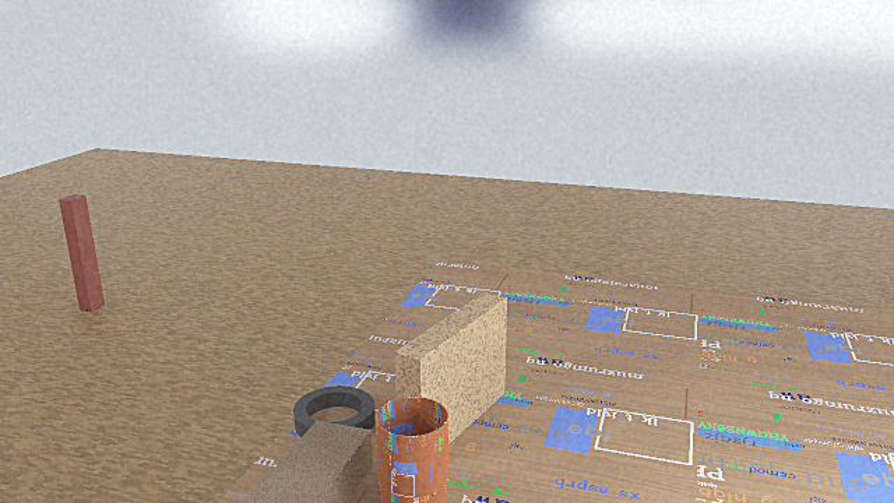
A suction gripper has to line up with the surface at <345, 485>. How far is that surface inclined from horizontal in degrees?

approximately 90°

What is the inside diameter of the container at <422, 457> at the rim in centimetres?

approximately 7.5 centimetres

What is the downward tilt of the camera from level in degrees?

approximately 20°

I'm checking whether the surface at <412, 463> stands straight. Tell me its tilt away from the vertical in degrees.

approximately 1°

